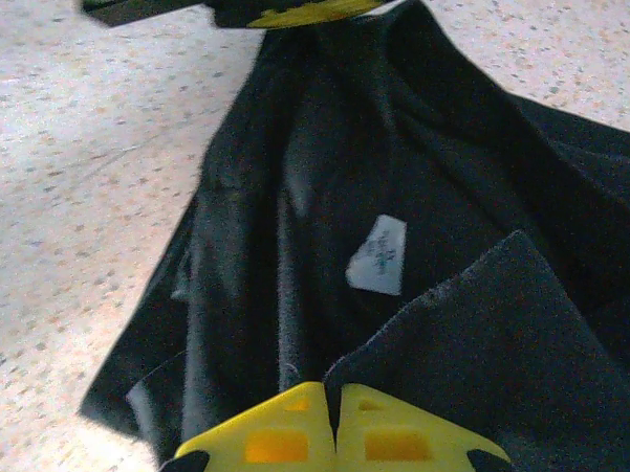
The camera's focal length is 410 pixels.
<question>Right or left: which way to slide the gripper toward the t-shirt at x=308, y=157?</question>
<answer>left</answer>
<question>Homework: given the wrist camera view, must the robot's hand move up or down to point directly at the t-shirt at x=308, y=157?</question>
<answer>up</answer>
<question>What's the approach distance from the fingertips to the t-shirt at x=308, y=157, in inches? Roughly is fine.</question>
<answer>4 inches</answer>
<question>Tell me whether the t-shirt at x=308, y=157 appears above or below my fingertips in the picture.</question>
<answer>above</answer>
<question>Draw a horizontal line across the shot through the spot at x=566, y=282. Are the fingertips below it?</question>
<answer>yes</answer>
